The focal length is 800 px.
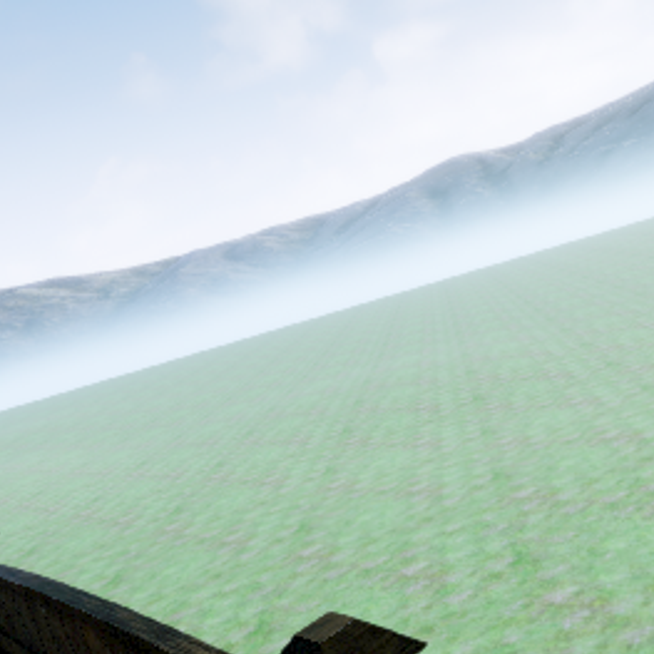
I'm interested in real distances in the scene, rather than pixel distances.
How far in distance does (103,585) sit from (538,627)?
6.39 metres

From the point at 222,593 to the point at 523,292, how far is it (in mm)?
23401

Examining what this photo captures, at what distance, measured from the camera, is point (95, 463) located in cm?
2072

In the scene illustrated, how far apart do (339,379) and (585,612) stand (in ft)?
54.2

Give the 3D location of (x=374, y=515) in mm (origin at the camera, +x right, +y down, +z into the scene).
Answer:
(600, 2320, 9644)

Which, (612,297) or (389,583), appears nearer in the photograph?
(389,583)

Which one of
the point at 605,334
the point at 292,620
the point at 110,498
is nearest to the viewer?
the point at 292,620

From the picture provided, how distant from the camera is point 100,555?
38.7 feet

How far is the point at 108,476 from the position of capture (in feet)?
59.4

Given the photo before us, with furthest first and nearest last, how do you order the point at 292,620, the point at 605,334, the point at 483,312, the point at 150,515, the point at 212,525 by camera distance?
the point at 483,312, the point at 605,334, the point at 150,515, the point at 212,525, the point at 292,620

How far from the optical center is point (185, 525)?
1190 cm

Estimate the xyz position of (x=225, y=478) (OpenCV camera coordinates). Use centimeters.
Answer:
(-174, 268, 1413)

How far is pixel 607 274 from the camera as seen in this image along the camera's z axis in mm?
27380

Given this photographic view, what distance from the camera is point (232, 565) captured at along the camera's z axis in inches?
375

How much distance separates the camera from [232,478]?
45.7 feet

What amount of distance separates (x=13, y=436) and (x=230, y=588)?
2806cm

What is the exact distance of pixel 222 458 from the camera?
15947 mm

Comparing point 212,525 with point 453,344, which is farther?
point 453,344

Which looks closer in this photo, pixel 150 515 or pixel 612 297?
pixel 150 515

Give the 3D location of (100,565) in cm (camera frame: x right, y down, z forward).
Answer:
(-309, 332, 1129)

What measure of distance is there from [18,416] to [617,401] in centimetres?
4035

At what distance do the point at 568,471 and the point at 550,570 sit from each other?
8.10ft

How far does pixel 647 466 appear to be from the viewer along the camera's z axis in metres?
8.33
